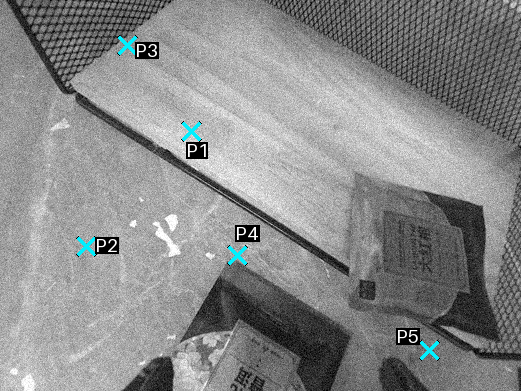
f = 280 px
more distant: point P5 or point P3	Point P3
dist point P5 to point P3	27.1 centimetres
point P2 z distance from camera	15.9 centimetres
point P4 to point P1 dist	8.0 centimetres
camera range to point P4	16.8 centimetres
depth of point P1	18.4 centimetres
